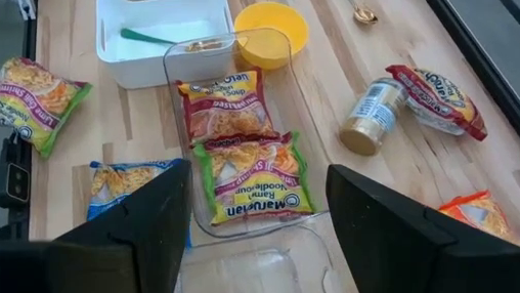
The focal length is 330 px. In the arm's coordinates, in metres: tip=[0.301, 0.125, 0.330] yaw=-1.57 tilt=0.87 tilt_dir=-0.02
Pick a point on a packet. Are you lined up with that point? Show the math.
Packet: pixel (29, 101)
Spot straight below the gripper: (234, 271)
Gap right in the image ≈ -0.281 m
Gap up in the image ≈ 0.205 m
Image right, in the arm's axes = (cos(yaw), sin(yaw)) = (cos(-1.57), sin(-1.57)) = (0.001, -1.000)
Image up, in the arm's axes = (-sin(yaw), cos(yaw)) = (1.000, 0.001)
Move = gap right * image right + gap up * image up = -0.281 * (0.001, -1.000) + 0.205 * (1.000, 0.001) = (0.205, 0.281) m
Target = tip + move = (0.301, 0.125) + (0.205, 0.281) = (0.506, 0.406) m
Distance to move = sqrt(0.205^2 + 0.281^2) = 0.348 m
Lined up (within 0.02 m)? 0.348 >= 0.02, so no
